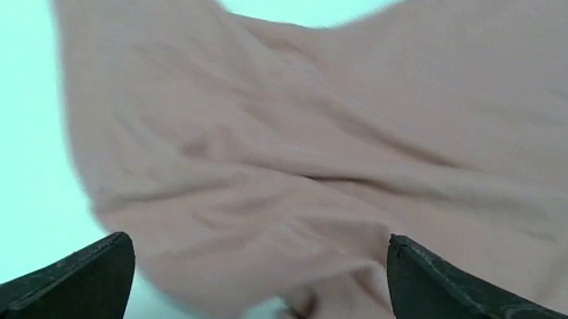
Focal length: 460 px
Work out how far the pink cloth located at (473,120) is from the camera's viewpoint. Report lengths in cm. 33.3
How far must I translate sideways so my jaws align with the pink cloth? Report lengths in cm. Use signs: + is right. 15.0
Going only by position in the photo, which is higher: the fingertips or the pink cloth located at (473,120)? the pink cloth located at (473,120)
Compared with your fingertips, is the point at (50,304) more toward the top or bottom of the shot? bottom
